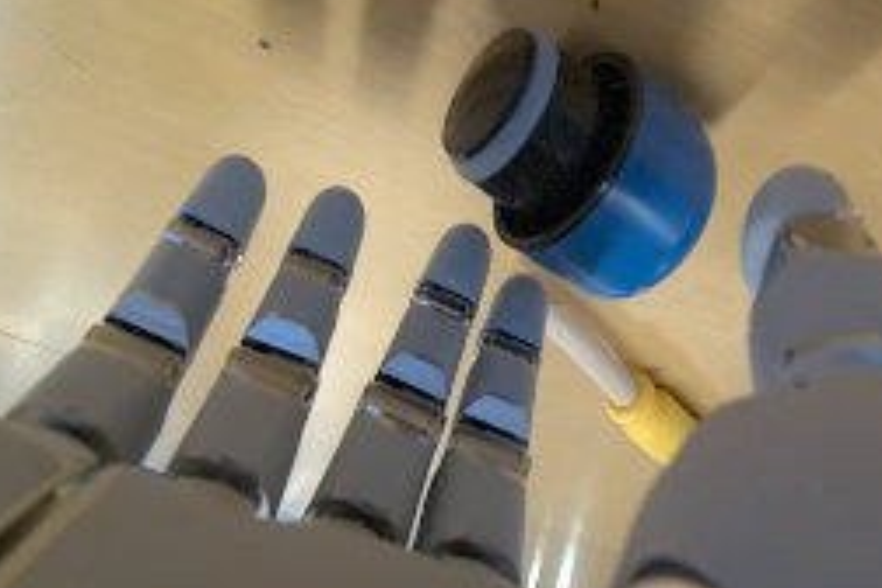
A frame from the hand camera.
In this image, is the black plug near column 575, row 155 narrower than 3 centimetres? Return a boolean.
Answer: false
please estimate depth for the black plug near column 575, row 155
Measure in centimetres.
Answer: 14.4 centimetres
